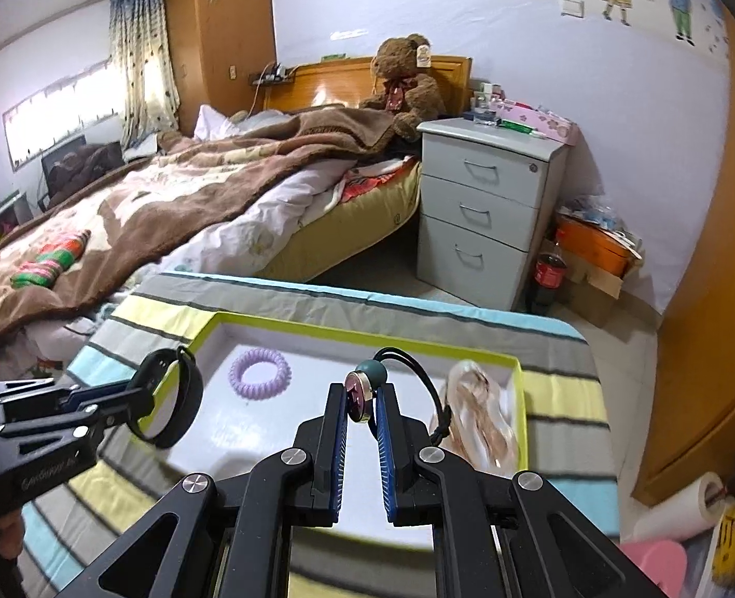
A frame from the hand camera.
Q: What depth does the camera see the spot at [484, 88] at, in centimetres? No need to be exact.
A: Close to 101cm.
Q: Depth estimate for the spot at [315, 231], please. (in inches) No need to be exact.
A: Estimated at 32in.
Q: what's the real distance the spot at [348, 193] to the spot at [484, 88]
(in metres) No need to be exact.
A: Approximately 0.76m.
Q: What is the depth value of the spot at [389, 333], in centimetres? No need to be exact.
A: I'd say 31cm.
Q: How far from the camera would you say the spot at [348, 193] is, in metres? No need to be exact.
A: 0.88m.
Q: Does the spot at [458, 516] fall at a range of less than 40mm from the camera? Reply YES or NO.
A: NO
